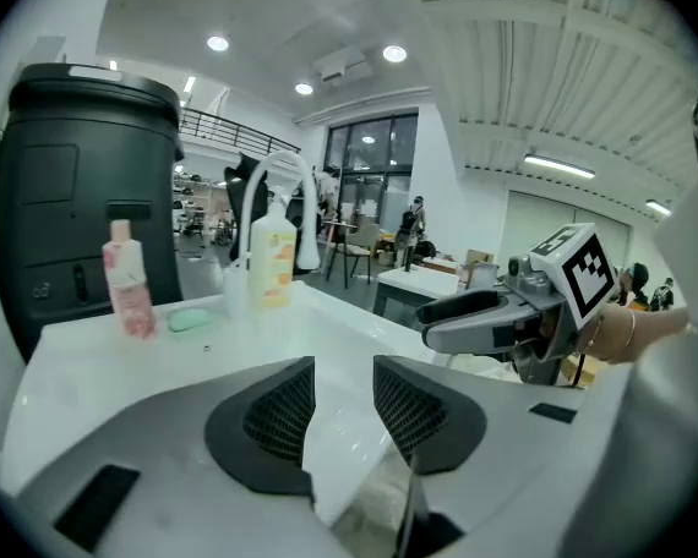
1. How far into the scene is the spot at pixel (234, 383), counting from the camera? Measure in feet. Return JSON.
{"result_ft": 0.2}
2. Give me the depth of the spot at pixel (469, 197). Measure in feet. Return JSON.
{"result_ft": 12.1}
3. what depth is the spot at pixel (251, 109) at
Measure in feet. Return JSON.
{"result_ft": 12.9}
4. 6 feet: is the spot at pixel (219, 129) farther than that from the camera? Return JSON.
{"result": true}
